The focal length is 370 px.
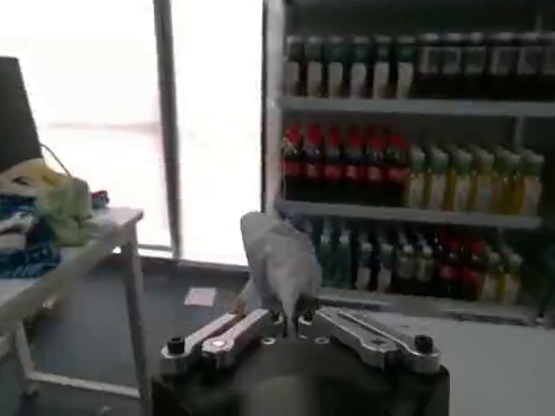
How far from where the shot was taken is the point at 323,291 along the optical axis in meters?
1.39

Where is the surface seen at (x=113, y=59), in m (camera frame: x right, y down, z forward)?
(-0.864, -0.783, 1.938)

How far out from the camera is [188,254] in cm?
219.9

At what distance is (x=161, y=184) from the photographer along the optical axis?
211.5cm

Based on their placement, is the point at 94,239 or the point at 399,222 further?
the point at 399,222

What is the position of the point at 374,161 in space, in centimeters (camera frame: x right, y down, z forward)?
(32.8, -15.9, 127.7)

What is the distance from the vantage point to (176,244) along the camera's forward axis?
2.15 metres

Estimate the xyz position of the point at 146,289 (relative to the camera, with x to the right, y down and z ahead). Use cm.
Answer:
(-74.0, 46.2, 207.2)

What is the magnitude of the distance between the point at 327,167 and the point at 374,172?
0.528 ft

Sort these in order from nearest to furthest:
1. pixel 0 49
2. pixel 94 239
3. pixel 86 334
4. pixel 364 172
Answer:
pixel 94 239 → pixel 364 172 → pixel 86 334 → pixel 0 49

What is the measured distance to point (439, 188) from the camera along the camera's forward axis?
127.0 cm

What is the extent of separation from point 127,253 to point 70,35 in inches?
59.56

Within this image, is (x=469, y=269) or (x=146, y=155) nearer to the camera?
(x=469, y=269)

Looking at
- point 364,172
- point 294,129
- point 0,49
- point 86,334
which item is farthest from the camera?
point 0,49

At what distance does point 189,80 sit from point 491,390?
1832 mm

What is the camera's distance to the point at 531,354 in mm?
518

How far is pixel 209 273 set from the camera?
223.5 cm

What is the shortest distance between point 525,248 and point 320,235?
28.56 inches

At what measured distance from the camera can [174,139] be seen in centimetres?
198.3

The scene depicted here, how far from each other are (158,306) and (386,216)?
126.7 centimetres

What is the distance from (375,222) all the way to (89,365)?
1333 mm

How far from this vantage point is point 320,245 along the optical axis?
1.37m
